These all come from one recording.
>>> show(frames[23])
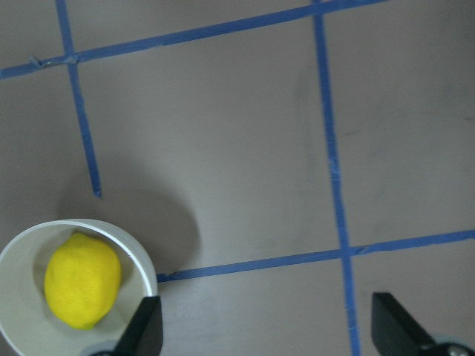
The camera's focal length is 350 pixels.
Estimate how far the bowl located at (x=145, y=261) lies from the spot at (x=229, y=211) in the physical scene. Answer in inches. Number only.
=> 3.8
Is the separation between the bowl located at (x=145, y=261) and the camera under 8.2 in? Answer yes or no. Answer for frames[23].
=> no
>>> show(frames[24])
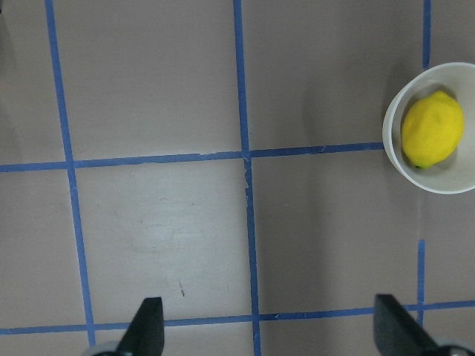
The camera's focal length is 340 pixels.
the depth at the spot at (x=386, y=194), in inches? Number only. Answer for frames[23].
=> 13.5
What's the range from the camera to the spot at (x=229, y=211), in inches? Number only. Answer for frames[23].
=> 14.0
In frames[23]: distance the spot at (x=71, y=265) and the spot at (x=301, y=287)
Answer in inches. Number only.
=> 8.9
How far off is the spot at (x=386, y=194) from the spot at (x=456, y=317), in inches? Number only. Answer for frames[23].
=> 6.1
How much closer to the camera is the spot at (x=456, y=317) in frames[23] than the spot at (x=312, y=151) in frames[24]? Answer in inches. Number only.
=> 4.3
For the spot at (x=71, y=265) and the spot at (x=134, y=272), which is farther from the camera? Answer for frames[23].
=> spot at (x=134, y=272)
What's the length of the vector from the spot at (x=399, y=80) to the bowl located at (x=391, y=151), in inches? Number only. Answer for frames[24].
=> 4.6
